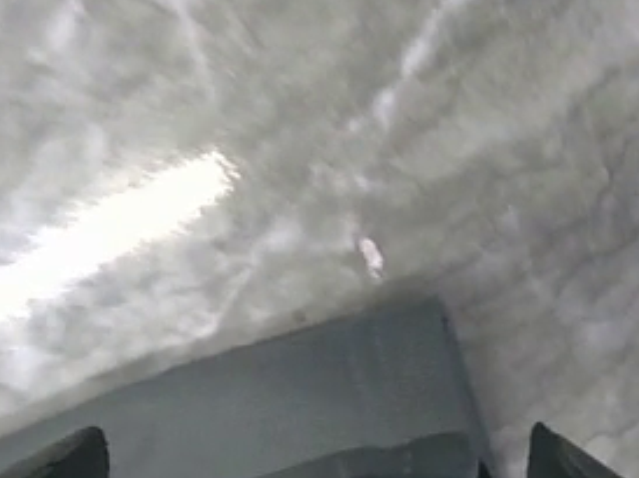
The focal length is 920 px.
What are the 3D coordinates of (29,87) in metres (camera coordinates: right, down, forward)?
(-0.065, -0.033, 0.212)

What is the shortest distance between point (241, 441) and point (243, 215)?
0.172 ft

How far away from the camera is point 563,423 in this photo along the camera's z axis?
0.200 m

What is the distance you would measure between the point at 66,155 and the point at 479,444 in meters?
0.114

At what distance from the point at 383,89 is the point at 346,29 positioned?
0.015 m

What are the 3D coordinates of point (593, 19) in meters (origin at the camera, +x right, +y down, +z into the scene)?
(0.056, -0.044, 0.190)

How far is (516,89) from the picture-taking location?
194 mm

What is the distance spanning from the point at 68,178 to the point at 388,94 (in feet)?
0.245

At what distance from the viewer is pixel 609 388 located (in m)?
0.197

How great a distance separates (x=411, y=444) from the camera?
0.205 meters

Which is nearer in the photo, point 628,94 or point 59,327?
point 628,94

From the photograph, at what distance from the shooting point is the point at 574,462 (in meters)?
0.122

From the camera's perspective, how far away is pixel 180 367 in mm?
213

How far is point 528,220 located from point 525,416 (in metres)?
0.044

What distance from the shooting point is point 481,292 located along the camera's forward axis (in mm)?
200

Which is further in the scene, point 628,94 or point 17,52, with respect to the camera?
point 17,52

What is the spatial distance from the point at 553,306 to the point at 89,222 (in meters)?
0.106

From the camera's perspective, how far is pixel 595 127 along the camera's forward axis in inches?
7.57

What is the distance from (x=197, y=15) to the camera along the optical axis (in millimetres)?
204

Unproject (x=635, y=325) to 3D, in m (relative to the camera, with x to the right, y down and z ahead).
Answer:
(0.068, 0.019, 0.195)
